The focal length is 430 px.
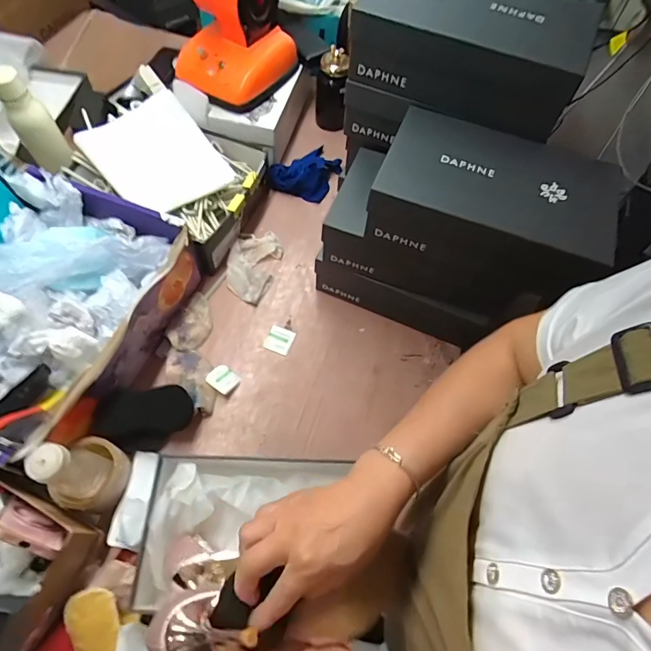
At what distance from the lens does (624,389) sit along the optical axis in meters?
0.245

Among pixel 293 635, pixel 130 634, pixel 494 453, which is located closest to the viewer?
pixel 494 453

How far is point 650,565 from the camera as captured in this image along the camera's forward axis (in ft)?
0.647

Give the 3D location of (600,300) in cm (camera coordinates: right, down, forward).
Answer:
(19.2, -1.7, 30.2)

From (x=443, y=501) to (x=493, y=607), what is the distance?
0.109 m

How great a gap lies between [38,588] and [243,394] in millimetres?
343

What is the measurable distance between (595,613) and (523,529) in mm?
57

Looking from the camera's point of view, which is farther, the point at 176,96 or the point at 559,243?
the point at 176,96

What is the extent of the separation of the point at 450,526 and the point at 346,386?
393 millimetres

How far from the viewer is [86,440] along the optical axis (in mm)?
584

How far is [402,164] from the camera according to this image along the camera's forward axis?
57.0cm

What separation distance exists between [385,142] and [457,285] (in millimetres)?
267

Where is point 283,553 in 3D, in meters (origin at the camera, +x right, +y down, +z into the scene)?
(-0.032, 0.173, 0.329)

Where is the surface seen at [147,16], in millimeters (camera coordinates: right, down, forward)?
(-511, -885, 1246)

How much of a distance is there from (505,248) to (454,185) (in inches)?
4.25

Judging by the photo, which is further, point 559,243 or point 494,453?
point 559,243

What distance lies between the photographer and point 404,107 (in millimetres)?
652

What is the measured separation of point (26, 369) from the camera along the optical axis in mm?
615

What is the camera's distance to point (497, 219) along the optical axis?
0.558m

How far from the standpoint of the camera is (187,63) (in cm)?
83.0

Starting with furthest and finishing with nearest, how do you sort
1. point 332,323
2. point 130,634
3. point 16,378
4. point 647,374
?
point 332,323 > point 16,378 > point 130,634 > point 647,374

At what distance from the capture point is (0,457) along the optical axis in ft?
1.654

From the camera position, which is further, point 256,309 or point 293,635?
point 256,309
